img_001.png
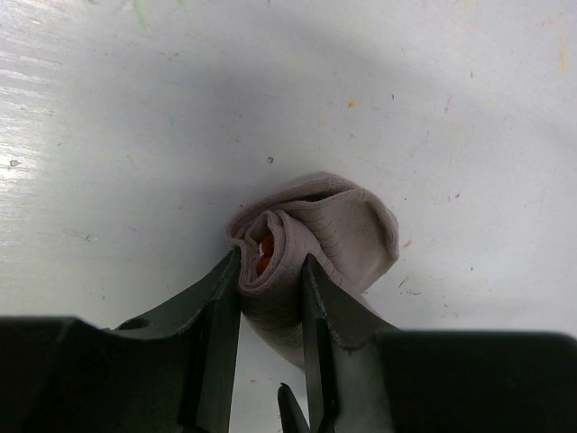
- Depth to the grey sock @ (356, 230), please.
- Around 160 mm
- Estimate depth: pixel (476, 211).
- Around 220 mm
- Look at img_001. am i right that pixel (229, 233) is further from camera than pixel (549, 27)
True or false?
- False
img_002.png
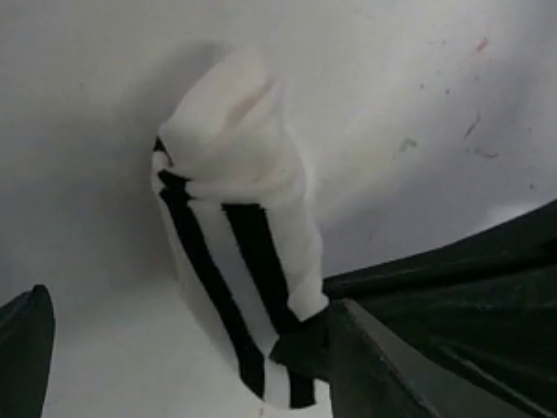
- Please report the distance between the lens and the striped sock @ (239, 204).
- Around 142 mm
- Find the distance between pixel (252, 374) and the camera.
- Around 177 mm
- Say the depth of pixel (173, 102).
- Around 163 mm
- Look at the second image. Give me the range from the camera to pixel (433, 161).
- Around 236 mm
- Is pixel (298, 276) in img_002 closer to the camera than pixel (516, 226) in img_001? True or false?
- True
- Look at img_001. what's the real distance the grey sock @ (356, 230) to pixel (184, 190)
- Around 77 mm
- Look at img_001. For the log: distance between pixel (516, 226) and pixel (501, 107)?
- Around 96 mm
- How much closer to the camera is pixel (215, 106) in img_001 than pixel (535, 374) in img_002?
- 45 mm
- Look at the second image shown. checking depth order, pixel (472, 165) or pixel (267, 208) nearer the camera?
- Pixel (267, 208)
